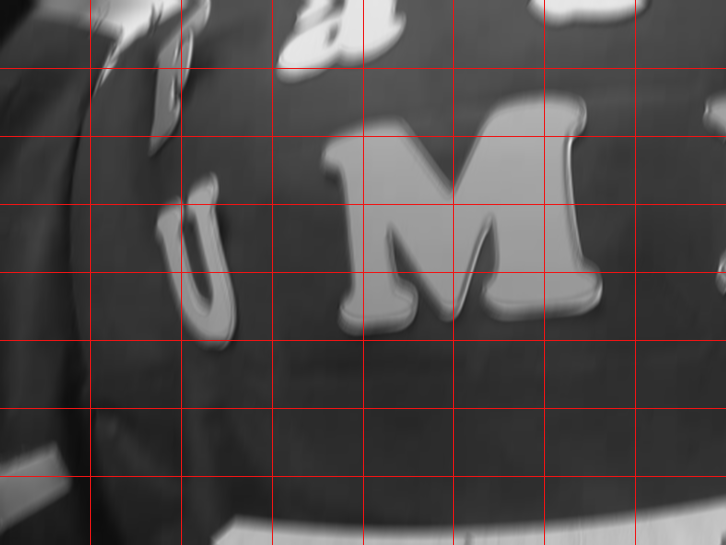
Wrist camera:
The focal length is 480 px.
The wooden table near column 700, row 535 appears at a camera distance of 0.397 m.
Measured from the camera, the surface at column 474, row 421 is 0.594 m away.
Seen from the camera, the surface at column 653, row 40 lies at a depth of 0.467 m.
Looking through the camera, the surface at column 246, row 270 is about 0.749 m away.
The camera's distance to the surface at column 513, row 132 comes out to 0.547 m.
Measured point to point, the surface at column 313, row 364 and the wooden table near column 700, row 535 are 0.613 m apart.
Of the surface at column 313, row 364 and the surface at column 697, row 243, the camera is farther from the surface at column 313, row 364.
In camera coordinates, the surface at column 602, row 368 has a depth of 0.515 m.
